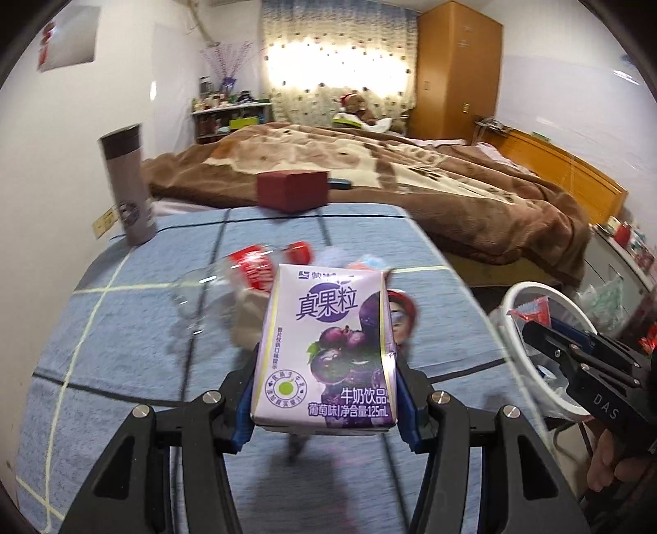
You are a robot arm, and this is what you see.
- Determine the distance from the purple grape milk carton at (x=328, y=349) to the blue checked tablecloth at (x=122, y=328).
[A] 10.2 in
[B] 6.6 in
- [A] 10.2 in
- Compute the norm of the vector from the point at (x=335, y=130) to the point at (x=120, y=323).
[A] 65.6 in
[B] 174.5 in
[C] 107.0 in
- [A] 65.6 in
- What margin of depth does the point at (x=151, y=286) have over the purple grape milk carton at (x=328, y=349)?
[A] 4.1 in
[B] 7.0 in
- [B] 7.0 in
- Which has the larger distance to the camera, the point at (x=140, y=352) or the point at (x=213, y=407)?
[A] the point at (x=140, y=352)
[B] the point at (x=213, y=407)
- [A] the point at (x=140, y=352)
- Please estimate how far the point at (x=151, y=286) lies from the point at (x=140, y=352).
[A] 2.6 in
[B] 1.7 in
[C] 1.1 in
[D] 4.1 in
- [D] 4.1 in
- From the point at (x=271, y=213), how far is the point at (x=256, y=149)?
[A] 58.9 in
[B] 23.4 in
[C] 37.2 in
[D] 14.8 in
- [B] 23.4 in
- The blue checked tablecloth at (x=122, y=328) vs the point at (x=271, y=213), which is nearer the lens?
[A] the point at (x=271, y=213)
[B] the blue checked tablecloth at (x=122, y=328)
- [B] the blue checked tablecloth at (x=122, y=328)
